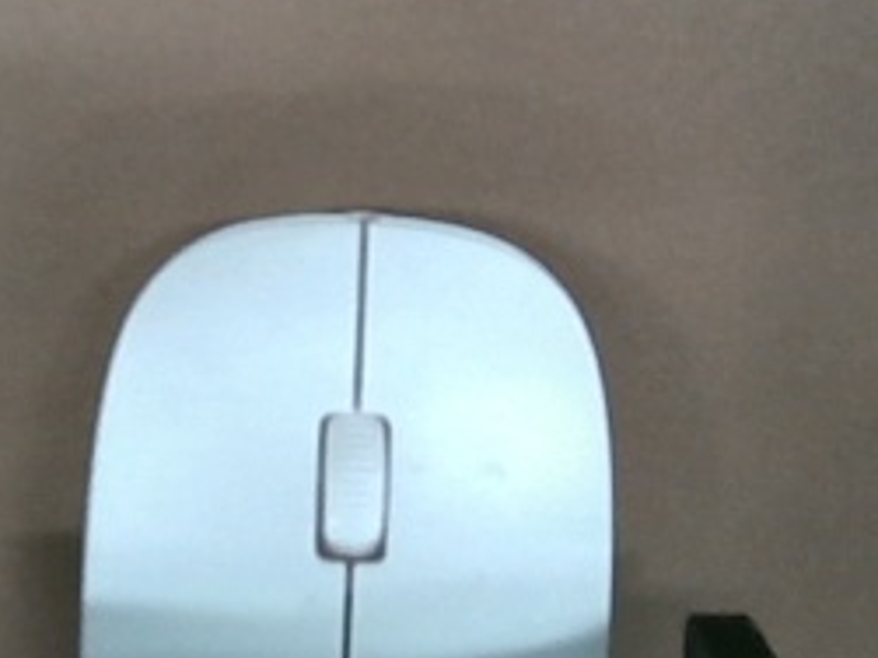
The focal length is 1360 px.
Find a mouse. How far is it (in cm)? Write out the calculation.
Location: (348, 551)
Edges: (82, 614), (606, 614)
Size in pixels = 606 - 82 = 524 px
Physical size ~ 5.6 cm
Distance from the camera = focal length * physical size / size in pixels = 1360 * 5.6 / 524 = 14.5 cm
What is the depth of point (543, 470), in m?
0.143
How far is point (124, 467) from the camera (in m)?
0.144
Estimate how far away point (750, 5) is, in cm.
15.4
